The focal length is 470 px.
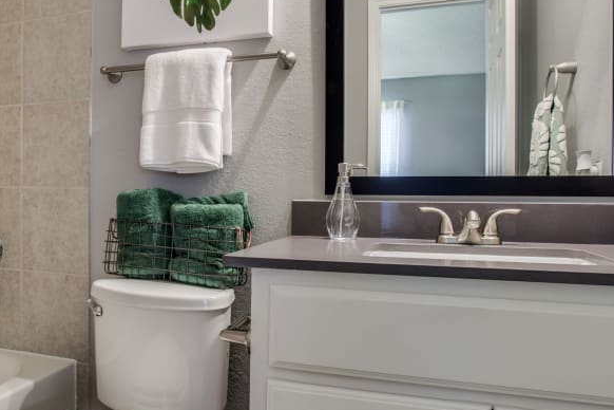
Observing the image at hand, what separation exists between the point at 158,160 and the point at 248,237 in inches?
14.0

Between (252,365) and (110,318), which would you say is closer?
(252,365)

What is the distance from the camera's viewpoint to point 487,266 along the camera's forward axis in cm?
84

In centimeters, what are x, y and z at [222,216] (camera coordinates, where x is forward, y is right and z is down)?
(126, -23, 3)

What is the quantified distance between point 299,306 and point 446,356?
27cm

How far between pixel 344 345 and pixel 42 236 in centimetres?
125

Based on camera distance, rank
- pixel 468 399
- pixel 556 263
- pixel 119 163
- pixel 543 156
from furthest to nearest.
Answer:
pixel 119 163 > pixel 543 156 > pixel 556 263 > pixel 468 399

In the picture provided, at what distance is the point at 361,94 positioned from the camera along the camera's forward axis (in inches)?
54.2

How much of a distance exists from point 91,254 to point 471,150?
125 cm

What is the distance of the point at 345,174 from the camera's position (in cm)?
130

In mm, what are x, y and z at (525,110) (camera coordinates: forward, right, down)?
(1302, 566, -250)

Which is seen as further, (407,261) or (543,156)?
(543,156)

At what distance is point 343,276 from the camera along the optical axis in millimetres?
888

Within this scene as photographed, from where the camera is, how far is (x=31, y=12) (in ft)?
5.24

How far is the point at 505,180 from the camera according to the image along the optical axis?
1312 mm

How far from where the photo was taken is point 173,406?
123 centimetres

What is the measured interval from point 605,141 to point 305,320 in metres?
0.91

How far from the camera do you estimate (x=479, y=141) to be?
1.33 meters

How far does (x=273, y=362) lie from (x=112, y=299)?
0.56 m

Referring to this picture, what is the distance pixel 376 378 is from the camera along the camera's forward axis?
88 centimetres

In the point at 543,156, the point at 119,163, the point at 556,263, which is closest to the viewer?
the point at 556,263

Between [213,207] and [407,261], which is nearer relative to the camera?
[407,261]

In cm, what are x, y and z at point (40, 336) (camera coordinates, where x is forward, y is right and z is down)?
(163, -96, 47)
